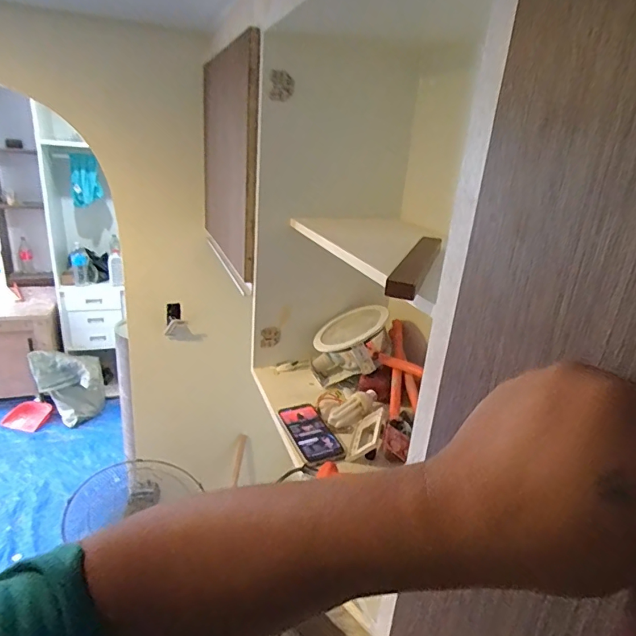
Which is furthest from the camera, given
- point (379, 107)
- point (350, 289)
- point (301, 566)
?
point (350, 289)

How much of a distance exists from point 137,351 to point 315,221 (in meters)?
1.039

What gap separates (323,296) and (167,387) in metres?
1.021

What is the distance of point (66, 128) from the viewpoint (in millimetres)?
2321

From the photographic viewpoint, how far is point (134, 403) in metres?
1.782

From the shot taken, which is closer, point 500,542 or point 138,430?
point 500,542

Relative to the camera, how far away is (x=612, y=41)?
0.691ft

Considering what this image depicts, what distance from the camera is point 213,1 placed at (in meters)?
1.175

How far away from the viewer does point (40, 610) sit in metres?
0.230

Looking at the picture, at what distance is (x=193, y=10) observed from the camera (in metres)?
1.177

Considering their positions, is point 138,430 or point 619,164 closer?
point 619,164

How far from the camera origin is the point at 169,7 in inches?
44.75

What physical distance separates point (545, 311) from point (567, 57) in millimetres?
132

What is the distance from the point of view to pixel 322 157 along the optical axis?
93.3 centimetres

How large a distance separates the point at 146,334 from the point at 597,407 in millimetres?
1683

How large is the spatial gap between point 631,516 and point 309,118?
0.884 m

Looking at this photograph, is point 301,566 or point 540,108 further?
point 540,108

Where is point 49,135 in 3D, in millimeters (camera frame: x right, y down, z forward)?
(-1414, -959, 2366)

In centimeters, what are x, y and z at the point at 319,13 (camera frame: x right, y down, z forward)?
(0.3, -52.9, 78.2)

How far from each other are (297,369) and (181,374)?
89.4 centimetres

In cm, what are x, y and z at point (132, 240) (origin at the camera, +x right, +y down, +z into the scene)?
(-59.9, -25.1, 145.4)

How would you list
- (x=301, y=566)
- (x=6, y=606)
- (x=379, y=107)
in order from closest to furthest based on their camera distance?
(x=301, y=566) → (x=6, y=606) → (x=379, y=107)

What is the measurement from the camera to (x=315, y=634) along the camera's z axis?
1.045 m
